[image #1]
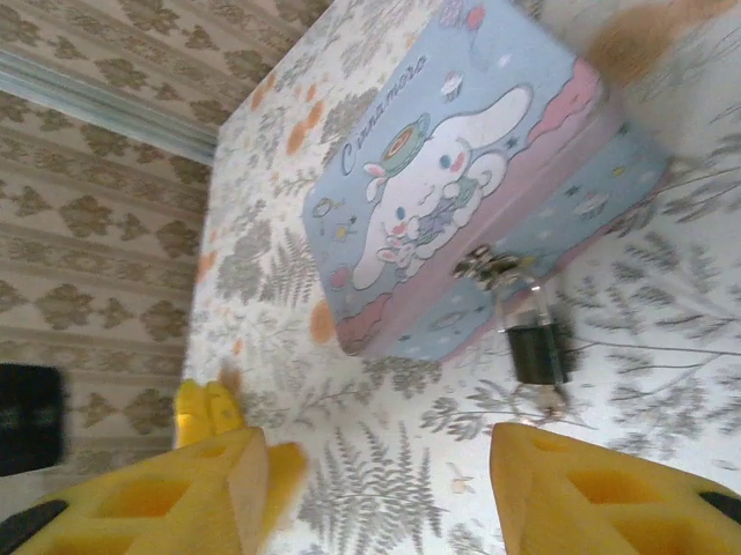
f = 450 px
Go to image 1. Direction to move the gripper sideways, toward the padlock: right.
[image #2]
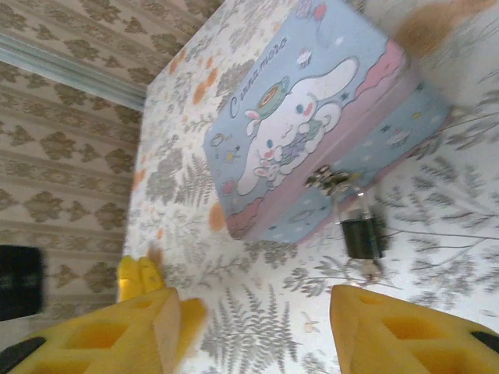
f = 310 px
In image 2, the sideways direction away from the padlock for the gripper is left.
